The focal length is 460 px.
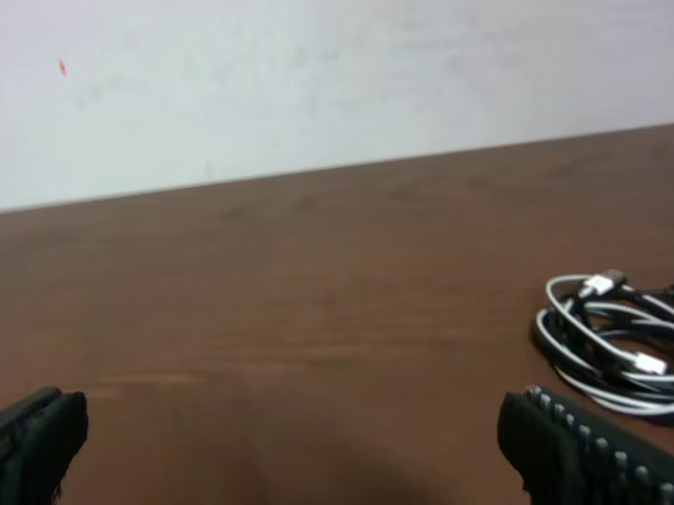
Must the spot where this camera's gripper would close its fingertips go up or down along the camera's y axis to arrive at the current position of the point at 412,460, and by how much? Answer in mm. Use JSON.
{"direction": "down", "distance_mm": 85}

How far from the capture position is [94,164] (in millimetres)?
564

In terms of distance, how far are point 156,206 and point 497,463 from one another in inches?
18.27

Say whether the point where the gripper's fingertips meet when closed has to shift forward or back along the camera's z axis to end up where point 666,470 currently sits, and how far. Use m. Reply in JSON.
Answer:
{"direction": "back", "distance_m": 0.029}

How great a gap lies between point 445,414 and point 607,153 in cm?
47.2

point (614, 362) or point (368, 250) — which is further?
point (368, 250)

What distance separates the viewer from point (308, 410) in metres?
0.295

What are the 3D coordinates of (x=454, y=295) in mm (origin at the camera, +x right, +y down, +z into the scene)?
(95, 35, 386)

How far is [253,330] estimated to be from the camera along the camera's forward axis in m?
0.360

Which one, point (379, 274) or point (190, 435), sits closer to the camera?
point (190, 435)

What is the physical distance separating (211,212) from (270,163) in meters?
0.119

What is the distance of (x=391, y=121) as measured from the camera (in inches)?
23.82

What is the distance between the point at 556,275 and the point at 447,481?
0.724 ft

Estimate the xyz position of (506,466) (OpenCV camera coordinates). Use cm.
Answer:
(9.3, 11.9, 26.0)

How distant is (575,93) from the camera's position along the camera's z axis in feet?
2.072

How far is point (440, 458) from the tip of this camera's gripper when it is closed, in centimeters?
20.2

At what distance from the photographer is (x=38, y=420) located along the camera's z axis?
7.9 centimetres

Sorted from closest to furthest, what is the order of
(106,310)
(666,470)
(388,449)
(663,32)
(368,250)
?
1. (666,470)
2. (388,449)
3. (106,310)
4. (368,250)
5. (663,32)

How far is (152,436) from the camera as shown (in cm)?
28.1

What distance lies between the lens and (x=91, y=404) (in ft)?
0.994

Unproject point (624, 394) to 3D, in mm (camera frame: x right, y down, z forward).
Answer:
(168, 84, 282)

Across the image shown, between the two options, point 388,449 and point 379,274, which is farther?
point 379,274

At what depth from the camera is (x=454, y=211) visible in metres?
0.502

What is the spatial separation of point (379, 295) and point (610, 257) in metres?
0.207

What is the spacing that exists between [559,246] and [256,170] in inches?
14.61

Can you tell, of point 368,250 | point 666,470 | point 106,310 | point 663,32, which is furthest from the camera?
point 663,32

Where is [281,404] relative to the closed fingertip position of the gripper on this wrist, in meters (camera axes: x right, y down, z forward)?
(-0.028, 0.067, 0.204)
